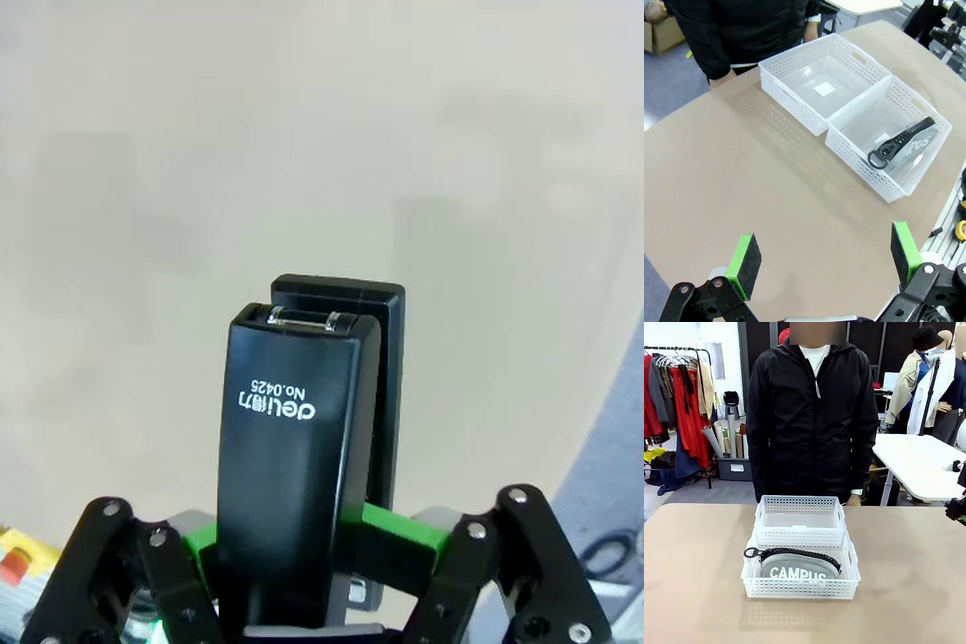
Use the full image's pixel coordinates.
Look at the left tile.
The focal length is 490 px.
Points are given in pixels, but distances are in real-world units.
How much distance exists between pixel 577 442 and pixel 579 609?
0.247 m

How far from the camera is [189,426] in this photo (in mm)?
306

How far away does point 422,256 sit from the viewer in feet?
0.844

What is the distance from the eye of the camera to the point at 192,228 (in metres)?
0.259

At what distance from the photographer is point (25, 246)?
10.54 inches

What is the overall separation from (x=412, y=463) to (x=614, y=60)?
0.276m

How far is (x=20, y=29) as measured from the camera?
21.7 cm

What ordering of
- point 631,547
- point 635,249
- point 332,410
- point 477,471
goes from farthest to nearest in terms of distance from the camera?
point 631,547 → point 477,471 → point 635,249 → point 332,410

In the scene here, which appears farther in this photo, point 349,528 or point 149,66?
point 149,66

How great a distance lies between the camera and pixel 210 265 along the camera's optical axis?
26.6cm

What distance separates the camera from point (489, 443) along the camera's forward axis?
297mm

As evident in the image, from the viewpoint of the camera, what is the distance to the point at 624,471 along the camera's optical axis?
4.381ft

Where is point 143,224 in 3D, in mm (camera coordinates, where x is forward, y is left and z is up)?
(260, 101, 55)

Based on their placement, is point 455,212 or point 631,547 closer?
point 455,212

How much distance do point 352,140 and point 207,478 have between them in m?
0.238

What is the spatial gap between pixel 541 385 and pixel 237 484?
9.35 inches

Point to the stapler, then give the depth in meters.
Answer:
(294,444), 0.096 meters

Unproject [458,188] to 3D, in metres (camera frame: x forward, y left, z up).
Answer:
(0.242, -0.071, 0.070)
